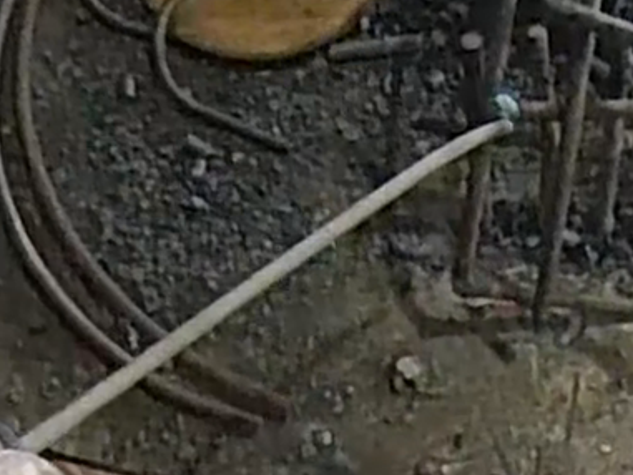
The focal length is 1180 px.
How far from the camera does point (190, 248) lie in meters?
0.39

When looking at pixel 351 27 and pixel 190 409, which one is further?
pixel 351 27

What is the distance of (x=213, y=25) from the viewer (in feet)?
1.37

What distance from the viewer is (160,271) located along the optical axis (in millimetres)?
389

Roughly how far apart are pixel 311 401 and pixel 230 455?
0.03 m

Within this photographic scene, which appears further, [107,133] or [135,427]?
[107,133]

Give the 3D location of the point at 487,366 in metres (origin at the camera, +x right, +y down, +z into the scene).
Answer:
(0.054, 0.041, 0.373)

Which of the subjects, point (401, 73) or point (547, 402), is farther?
point (401, 73)

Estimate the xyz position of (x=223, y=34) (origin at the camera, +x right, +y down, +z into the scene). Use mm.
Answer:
(-33, -71, 416)

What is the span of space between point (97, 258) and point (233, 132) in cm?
6.3

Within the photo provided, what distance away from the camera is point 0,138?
40.9 cm

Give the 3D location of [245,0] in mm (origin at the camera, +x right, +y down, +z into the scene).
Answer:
(-25, -84, 420)

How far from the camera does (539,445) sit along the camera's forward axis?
0.36 m

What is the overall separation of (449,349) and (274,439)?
0.204ft

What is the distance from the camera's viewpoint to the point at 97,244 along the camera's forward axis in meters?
0.39

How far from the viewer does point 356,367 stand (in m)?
0.38

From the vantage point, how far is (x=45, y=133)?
0.41 m

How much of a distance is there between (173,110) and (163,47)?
0.02 m

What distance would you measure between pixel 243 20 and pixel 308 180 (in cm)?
6.4

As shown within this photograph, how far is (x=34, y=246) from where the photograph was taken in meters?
0.39

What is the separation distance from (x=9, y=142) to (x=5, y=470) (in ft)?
0.75
